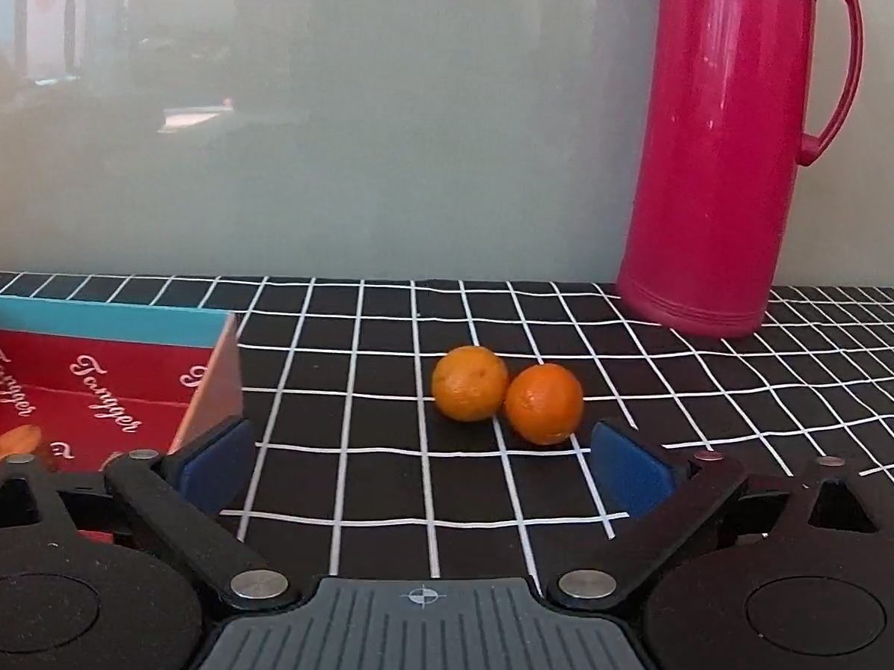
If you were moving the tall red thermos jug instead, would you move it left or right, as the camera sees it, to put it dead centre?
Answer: Left
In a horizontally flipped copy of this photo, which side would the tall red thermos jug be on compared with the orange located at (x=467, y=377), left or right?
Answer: Left
